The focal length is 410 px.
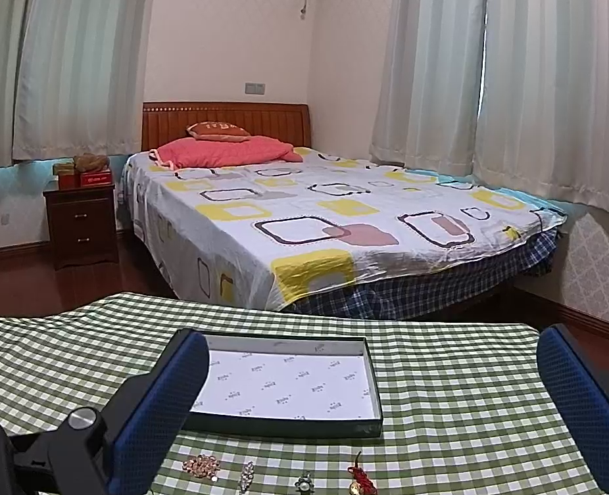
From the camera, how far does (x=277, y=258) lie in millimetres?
923

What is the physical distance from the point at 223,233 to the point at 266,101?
225.6cm

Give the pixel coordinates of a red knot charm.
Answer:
[360,483]

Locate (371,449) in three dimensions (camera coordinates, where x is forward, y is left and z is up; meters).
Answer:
(0.468, -0.076, -0.260)

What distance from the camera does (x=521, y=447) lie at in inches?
17.01

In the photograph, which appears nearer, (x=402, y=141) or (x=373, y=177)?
(x=373, y=177)

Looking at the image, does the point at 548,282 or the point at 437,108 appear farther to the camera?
the point at 437,108

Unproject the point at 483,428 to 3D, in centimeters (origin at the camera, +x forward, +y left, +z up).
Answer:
(48.3, -23.7, -25.9)

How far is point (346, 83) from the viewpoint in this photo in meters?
2.802

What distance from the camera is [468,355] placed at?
0.658 meters

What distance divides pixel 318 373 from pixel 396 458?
0.210 meters

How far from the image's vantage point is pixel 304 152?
9.795ft

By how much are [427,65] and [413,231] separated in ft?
4.206

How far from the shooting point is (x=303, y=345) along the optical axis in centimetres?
67.7

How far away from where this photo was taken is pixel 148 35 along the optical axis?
2.385 metres

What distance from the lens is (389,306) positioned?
1.074 metres

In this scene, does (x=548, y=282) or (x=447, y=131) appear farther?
(x=447, y=131)

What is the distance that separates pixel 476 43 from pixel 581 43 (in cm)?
60.4
